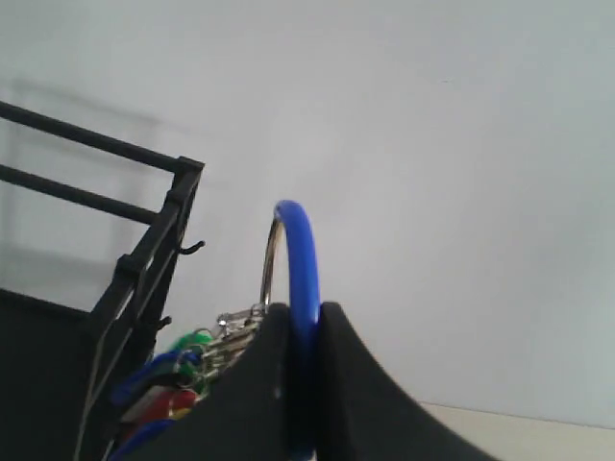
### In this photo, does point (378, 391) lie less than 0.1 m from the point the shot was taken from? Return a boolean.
true

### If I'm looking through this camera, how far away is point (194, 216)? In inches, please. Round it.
The camera is 24 in from point (194, 216).

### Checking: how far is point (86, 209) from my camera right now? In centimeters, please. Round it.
Maybe 58 cm.

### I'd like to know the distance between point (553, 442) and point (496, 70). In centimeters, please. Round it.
Roughly 63 cm in a straight line.

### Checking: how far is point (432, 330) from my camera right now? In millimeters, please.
It's roughly 733 mm from the lens.

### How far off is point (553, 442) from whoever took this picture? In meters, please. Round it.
0.80 m from the camera.

